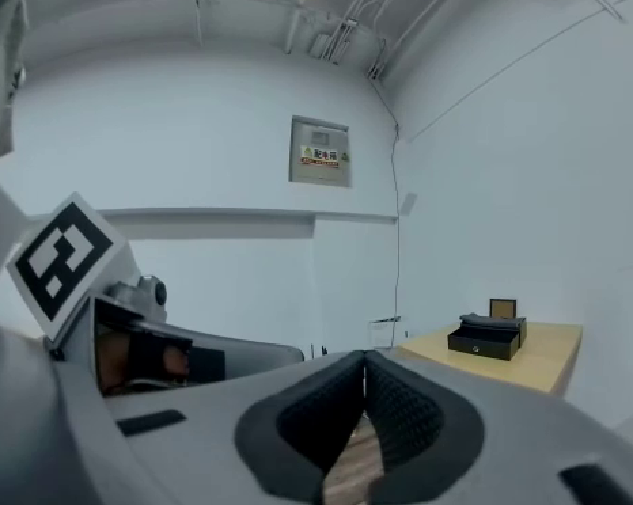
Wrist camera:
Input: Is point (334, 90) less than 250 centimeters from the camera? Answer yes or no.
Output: Yes.
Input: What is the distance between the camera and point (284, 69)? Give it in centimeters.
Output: 142.7 centimeters.
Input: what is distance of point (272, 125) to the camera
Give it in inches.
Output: 53.2 inches.
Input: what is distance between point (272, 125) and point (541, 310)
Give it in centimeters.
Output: 195.0 centimeters.
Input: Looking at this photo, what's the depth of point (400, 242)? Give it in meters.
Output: 1.538 meters.
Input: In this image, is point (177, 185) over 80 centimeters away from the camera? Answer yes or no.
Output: Yes.
